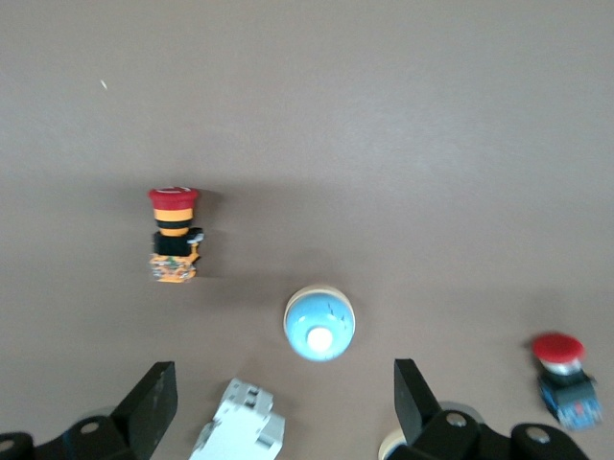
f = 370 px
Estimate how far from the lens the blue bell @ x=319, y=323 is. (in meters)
0.306
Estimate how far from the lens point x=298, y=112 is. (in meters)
0.308
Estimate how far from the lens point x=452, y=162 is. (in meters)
0.312
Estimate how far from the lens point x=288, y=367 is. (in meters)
0.351
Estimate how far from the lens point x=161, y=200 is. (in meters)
0.291
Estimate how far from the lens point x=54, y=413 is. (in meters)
0.364
